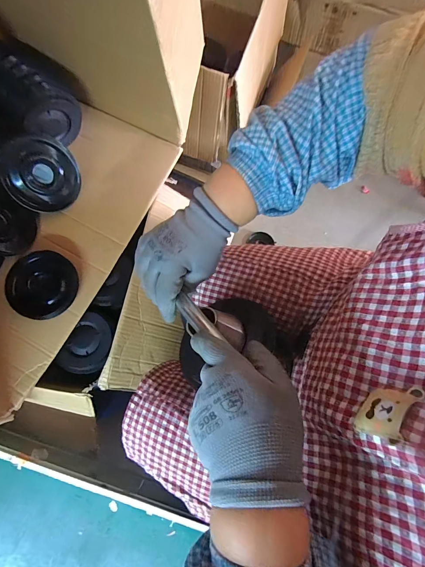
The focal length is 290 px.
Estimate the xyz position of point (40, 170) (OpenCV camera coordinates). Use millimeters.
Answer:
(-303, -193, 536)

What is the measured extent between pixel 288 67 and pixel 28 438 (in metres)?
1.516

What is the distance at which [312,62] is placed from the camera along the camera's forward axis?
4.146 feet

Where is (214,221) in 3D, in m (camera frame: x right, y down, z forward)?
(0.002, -0.062, 0.317)

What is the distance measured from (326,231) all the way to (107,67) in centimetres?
109.1

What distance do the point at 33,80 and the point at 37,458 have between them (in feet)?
2.053

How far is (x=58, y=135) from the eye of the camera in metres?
0.565

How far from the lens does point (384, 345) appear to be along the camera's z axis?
22.7 centimetres

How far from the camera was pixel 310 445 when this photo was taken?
256 mm

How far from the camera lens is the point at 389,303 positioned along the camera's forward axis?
24.0cm

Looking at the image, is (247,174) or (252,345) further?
(247,174)

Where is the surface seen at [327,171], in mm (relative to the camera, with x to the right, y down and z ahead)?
(114, -109, 306)

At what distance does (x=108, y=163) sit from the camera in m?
0.613

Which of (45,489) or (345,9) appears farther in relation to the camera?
(345,9)

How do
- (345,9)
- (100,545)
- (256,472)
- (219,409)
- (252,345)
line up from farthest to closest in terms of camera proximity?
(345,9) > (100,545) > (252,345) > (219,409) > (256,472)

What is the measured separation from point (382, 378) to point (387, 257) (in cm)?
10.3

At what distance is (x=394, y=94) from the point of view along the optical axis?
0.851ft

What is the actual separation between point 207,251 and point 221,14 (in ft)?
3.427

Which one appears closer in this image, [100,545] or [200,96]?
[100,545]

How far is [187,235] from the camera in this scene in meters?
0.314

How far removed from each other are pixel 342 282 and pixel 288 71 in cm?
120.0

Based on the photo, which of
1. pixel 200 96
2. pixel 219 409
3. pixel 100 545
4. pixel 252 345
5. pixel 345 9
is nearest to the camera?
pixel 219 409

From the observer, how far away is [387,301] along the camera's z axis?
0.242 metres
